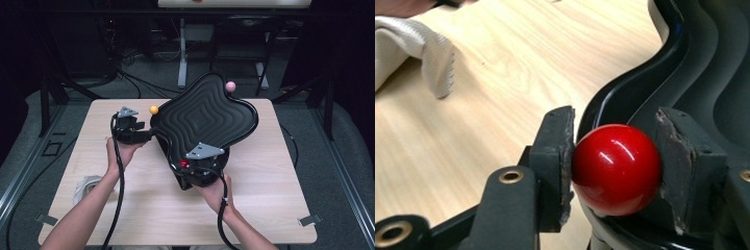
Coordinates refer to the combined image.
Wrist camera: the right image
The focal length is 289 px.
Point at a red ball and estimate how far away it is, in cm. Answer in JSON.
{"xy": [616, 168], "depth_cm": 8.9}
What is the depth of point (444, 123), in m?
0.29
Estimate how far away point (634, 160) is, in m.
0.09
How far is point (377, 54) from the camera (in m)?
0.29
